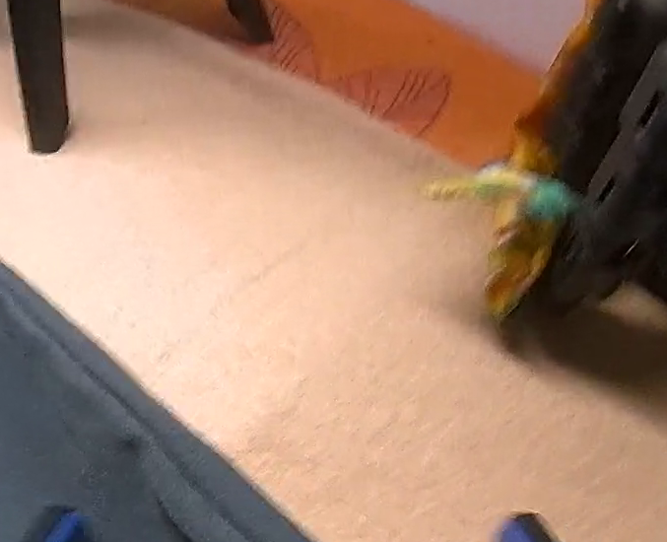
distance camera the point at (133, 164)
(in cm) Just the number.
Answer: 15.8
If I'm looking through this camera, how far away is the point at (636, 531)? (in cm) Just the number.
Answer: 11.0
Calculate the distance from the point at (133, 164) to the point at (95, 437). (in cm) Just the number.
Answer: 7.8
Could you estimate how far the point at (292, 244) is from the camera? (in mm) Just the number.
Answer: 145
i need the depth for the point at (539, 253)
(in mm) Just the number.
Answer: 120
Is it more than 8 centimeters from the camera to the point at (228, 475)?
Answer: yep
